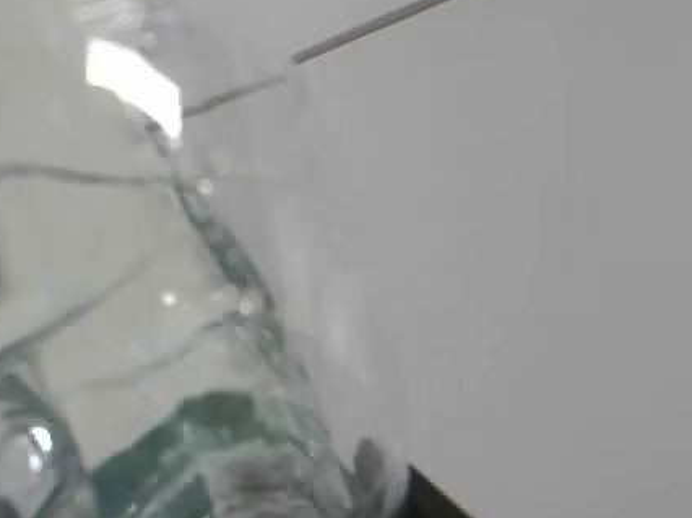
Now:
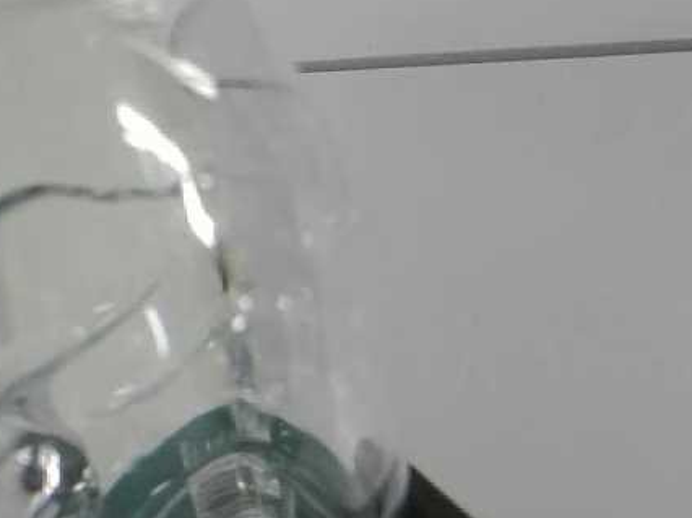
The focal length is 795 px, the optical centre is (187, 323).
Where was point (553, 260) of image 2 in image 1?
[574, 159]
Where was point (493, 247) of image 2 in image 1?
[510, 167]
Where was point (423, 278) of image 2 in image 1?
[451, 219]
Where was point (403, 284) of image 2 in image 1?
[434, 231]
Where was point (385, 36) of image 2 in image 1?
[345, 7]
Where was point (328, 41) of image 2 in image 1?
[293, 30]
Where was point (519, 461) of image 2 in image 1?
[602, 365]
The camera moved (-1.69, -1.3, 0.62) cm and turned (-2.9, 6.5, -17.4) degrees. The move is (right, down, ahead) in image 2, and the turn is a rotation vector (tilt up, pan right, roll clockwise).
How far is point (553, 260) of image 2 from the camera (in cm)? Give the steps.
Match in image 1: (574, 159)
Lens distortion: small
With the camera's turn undone = (574, 159) rotated by (2.9, -6.5, 17.4) degrees = (507, 232)
Disparity in x = 507 − 553 = -46 px
Pixels from centre = 507 − 187 = 320 px
Depth = (focal length × move right − pixels from centre × move ahead) / disparity = (795 × (-1.69) − 320 × 0.62) / (-46) = (-1343.55 − 198.4) / (-46) = -1541.95 / (-46) = 33.5 cm
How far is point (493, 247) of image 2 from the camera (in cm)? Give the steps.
Match in image 1: (510, 167)
Lens distortion: small
With the camera's turn undone = (510, 167) rotated by (2.9, -6.5, 17.4) degrees = (449, 220)
Disparity in x = 449 − 493 = -44 px
Pixels from centre = 449 − 187 = 262 px
Depth = (focal length × move right − pixels from centre × move ahead) / disparity = (795 × (-1.69) − 262 × 0.62) / (-44) = (-1343.55 − 162.44) / (-44) = -1505.99 / (-44) = 34.2 cm
